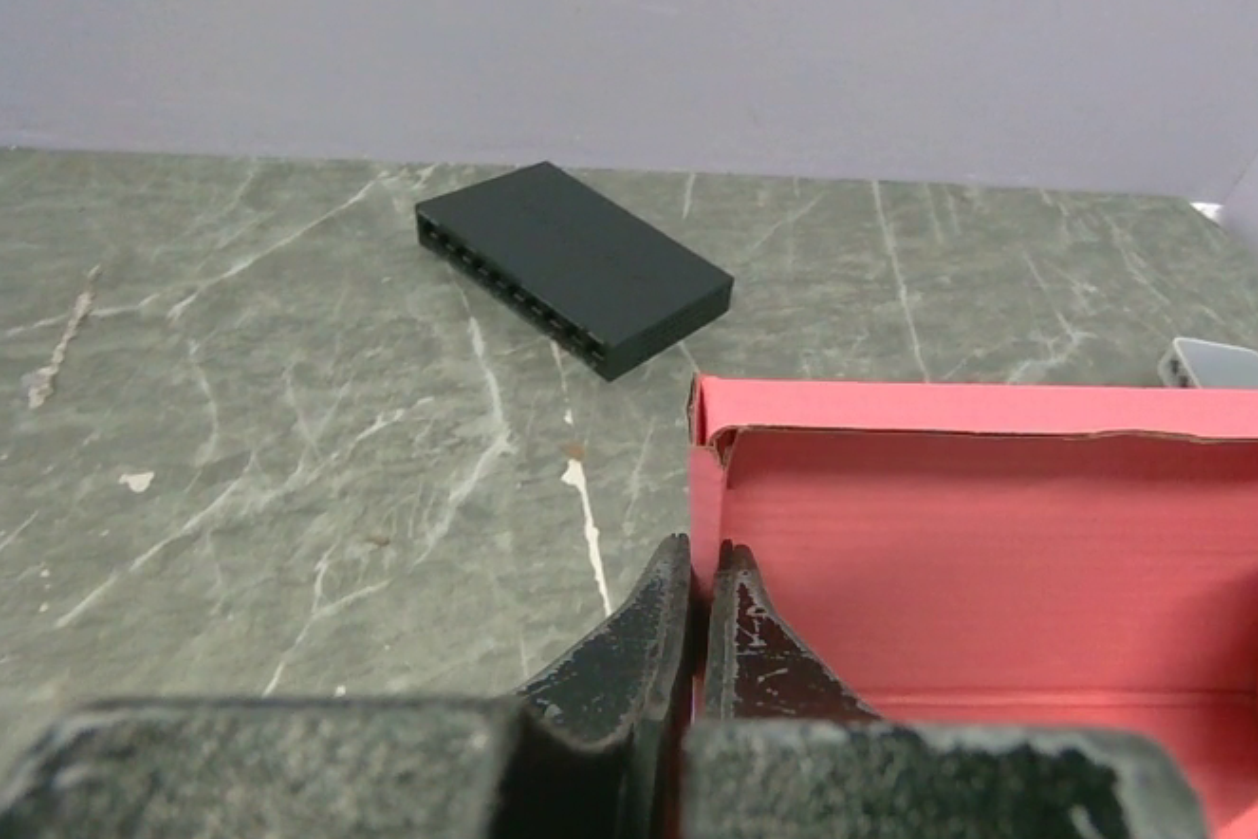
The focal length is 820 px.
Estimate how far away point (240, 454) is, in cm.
35.5
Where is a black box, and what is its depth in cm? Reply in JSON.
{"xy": [575, 262], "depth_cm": 45.7}
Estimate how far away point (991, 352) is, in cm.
52.1
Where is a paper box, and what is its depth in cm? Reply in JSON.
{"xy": [1033, 547], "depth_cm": 15.6}
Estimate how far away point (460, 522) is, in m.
0.353
